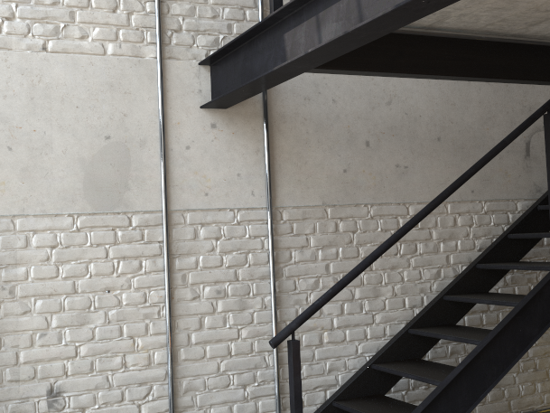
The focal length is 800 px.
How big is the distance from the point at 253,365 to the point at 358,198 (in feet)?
3.62

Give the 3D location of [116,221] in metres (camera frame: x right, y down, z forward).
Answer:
(-0.78, 0.07, 4.03)

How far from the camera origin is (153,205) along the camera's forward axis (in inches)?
162

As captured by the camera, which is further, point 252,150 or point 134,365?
point 252,150

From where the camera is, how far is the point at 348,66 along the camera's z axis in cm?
341

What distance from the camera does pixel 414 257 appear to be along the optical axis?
471 cm

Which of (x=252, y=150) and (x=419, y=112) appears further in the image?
(x=419, y=112)

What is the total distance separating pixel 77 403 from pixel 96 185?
1.04 m

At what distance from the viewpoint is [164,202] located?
4.11 m

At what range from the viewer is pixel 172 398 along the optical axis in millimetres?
4078

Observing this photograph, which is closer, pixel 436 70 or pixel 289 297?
pixel 436 70

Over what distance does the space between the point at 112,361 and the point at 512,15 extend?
2489 mm

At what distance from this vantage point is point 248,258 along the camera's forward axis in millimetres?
4298

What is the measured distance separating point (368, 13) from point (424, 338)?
2296mm

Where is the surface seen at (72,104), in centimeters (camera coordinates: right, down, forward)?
(-98, -50, 397)

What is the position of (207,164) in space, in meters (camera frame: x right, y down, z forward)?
(-0.35, -0.22, 4.23)

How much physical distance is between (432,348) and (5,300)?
7.83 ft

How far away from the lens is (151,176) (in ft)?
13.5

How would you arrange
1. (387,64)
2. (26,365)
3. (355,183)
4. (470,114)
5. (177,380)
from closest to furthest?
1. (387,64)
2. (26,365)
3. (177,380)
4. (355,183)
5. (470,114)

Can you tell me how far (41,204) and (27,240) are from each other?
0.59ft

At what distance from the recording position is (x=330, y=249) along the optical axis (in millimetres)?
4494

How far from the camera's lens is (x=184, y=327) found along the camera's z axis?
4149 mm

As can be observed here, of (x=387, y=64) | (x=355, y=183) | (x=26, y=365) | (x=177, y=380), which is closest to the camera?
(x=387, y=64)
